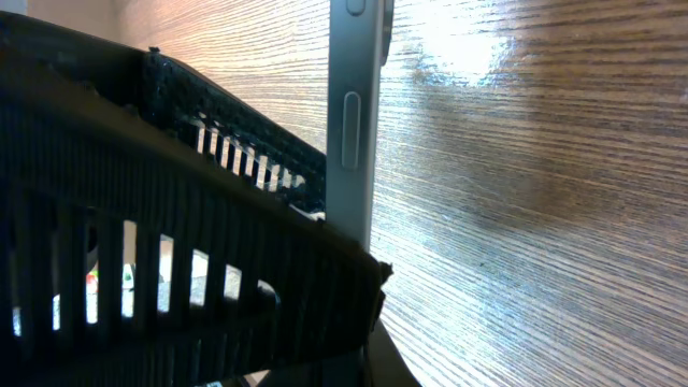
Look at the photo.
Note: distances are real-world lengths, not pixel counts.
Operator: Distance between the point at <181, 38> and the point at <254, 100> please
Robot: 0.18 m
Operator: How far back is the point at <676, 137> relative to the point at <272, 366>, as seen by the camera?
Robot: 0.04 m
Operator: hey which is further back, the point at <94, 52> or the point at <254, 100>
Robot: The point at <254, 100>
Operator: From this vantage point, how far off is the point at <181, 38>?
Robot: 0.38 m
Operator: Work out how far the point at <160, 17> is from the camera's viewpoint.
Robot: 0.43 m
